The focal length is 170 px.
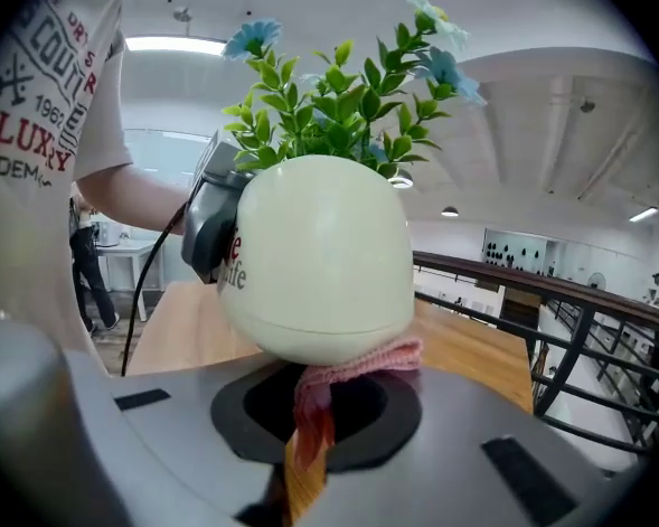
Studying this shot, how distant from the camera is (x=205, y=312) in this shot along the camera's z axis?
41.7 cm

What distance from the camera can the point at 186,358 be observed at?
0.801ft

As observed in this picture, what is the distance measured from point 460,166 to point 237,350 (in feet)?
19.24

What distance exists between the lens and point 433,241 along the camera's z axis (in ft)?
19.36

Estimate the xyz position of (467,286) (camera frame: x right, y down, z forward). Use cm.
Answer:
(465.1, 80.0, 483.9)

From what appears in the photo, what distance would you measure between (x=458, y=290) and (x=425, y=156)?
4.41m

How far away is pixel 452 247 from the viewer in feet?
17.90

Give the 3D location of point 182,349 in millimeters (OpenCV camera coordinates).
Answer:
(-304, 182, 262)

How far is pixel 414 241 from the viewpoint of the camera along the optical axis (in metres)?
6.37

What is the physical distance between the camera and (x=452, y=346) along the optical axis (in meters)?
0.40

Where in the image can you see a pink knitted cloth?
[357, 366]

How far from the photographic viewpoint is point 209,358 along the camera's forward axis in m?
0.27

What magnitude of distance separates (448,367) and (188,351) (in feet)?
1.87

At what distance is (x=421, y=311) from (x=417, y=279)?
245.65 inches

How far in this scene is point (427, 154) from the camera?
3616mm

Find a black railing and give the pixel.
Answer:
(558, 314)

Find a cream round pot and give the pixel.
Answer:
(317, 260)
